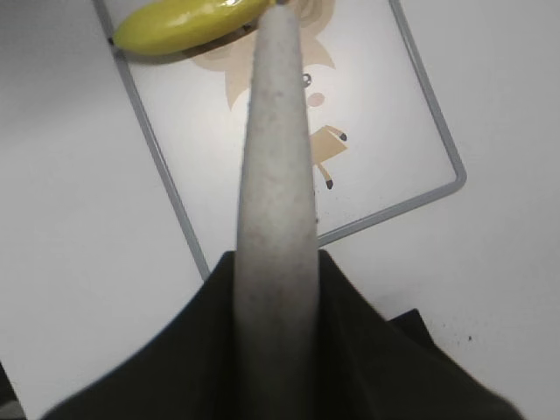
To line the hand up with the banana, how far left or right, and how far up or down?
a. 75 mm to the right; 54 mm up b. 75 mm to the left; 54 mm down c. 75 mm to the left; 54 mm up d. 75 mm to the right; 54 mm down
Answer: c
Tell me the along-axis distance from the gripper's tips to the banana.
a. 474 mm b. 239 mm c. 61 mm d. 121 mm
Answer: b
